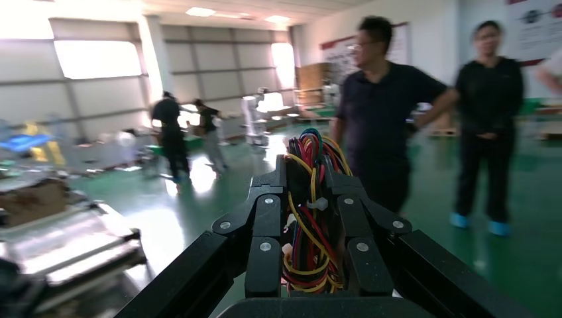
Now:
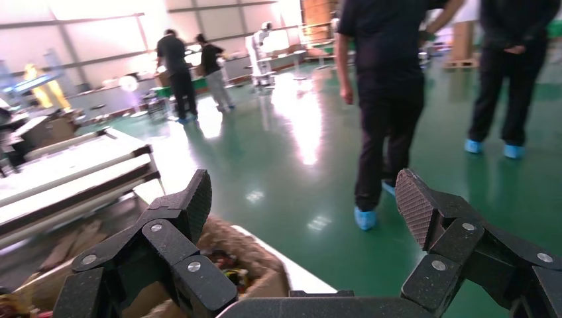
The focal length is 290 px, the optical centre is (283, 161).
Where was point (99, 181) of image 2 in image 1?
[85, 268]
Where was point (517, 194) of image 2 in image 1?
[506, 275]
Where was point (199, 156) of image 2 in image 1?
[189, 217]
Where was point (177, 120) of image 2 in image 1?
[170, 178]
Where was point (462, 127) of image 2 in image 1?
[448, 198]
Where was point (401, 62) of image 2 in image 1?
[386, 149]
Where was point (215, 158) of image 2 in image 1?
[203, 219]
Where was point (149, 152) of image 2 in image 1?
[138, 236]
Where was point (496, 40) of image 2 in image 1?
[470, 126]
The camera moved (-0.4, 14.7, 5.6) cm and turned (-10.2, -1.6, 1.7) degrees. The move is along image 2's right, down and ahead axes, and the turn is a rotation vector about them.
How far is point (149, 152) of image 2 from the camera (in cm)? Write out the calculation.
Match in image 1: (138, 236)
Lens distortion: small
With the camera's turn undone = (138, 236) rotated by (10.2, 1.6, -1.7) degrees = (154, 186)
Shift in y = 186 - 152 = 34 px
Pixels from centre = 186 - 161 = 25 px
Depth = (focal length × move down - pixels from centre × move ahead) / shift = (290 × 14.7 - 25 × 5.6) / 34 = (4263 - 140) / 34 = 4123 / 34 = 121.3 cm
